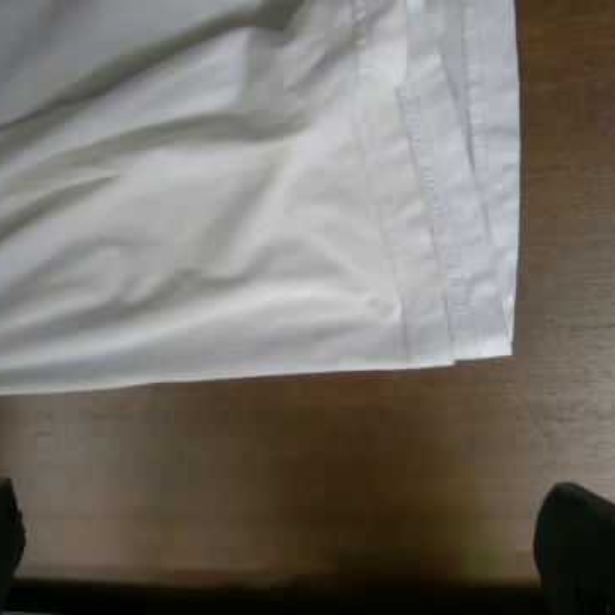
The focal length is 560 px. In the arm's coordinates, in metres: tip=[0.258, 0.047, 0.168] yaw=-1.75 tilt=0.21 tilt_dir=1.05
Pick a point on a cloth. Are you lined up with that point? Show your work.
Cloth: pixel (84, 195)
Where the gripper would land: (355, 248)
Offset right in the image ≈ -0.137 m
Offset up in the image ≈ 0.019 m
Image right, in the arm's axes = (cos(yaw), sin(yaw)) = (cos(-1.75), sin(-1.75)) = (-0.178, -0.984)
Image up, in the arm's axes = (-sin(yaw), cos(yaw)) = (0.984, -0.178)
Move = offset right · image right + offset up · image up = -0.137 · (-0.178, -0.984) + 0.019 · (0.984, -0.178) = (0.043, 0.131) m
Target = tip + move = (0.258, 0.047) + (0.043, 0.131) = (0.301, 0.178) m
Distance to move = √(0.043² + 0.131²) = 0.138 m
Lined up (within 0.02 m)? 0.138 ≥ 0.02, so no
